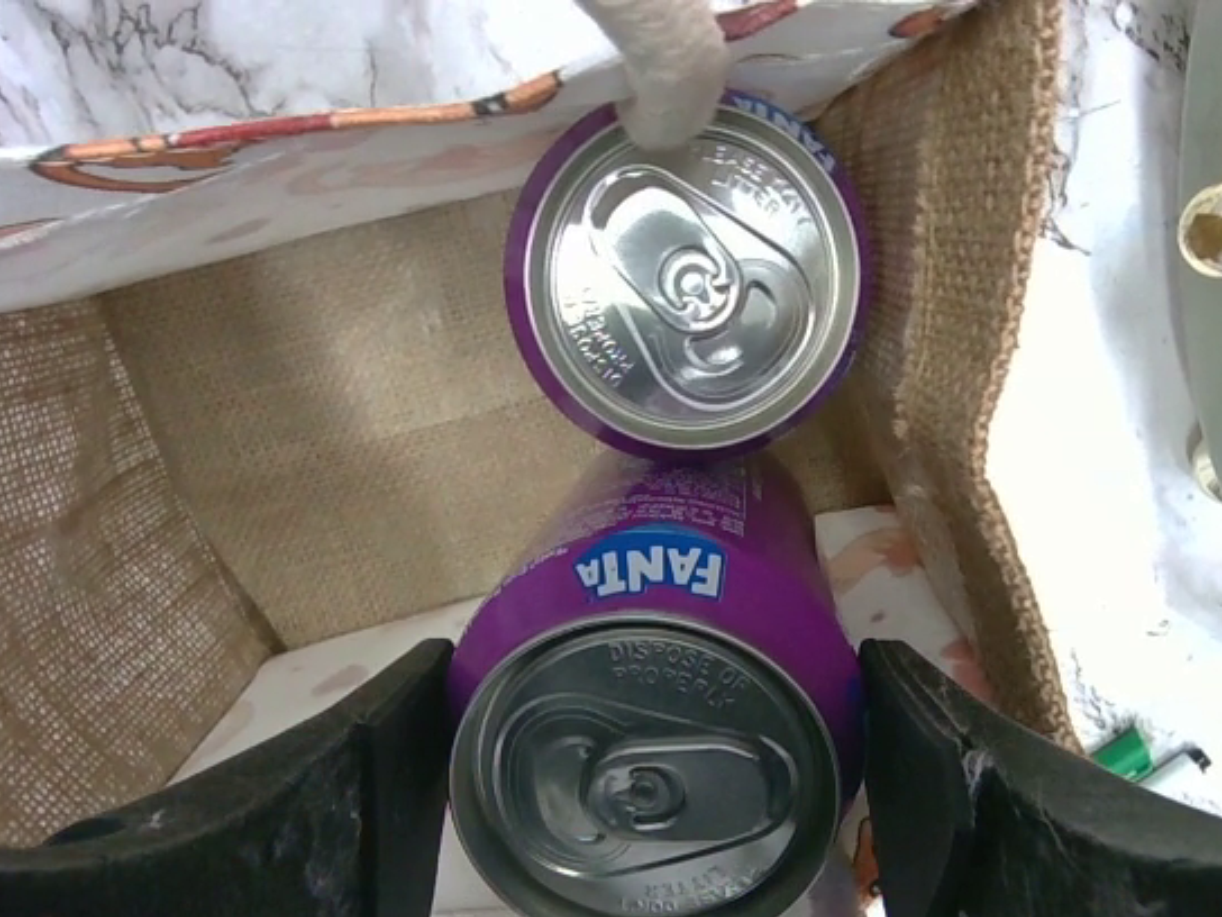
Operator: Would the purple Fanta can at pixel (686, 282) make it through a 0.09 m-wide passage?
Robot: yep
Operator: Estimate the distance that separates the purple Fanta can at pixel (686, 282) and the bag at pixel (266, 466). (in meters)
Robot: around 0.186 m
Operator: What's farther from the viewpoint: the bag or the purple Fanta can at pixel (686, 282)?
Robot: the bag
